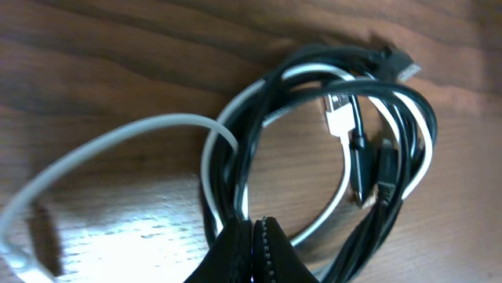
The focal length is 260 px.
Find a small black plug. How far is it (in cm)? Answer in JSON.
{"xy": [363, 181], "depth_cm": 14.7}
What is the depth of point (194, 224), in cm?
11.6
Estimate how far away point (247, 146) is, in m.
0.106
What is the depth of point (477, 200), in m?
0.217
